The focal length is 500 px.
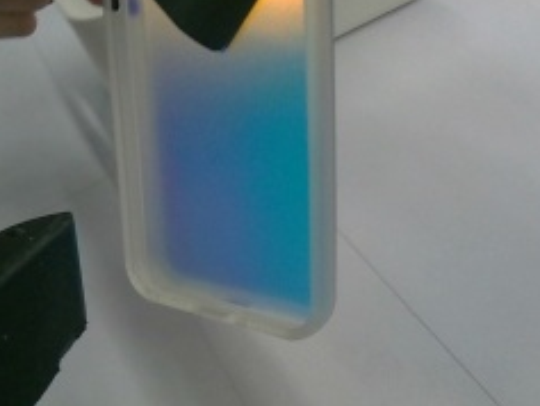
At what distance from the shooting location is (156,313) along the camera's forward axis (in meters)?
0.27

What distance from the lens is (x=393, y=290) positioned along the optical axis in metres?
0.25

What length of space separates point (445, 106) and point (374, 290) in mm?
144

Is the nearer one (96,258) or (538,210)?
(538,210)

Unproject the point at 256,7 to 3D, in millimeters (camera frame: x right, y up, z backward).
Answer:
(-4, 55, -141)

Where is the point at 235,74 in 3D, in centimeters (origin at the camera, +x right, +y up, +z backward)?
(-1.0, 3.9, -15.1)

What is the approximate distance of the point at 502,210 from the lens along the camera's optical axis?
0.888 ft

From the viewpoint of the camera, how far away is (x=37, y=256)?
0.252 feet

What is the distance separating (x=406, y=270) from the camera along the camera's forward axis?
0.846ft

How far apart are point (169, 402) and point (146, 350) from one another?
30 millimetres

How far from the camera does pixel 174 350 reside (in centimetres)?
25.1

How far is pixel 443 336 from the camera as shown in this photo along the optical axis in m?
0.23

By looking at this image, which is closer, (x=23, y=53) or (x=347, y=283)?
(x=347, y=283)

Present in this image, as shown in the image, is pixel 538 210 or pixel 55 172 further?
pixel 55 172

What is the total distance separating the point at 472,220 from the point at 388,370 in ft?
0.32

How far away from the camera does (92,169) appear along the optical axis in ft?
1.11

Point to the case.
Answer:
(238,147)

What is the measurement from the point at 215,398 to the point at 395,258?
11.5cm
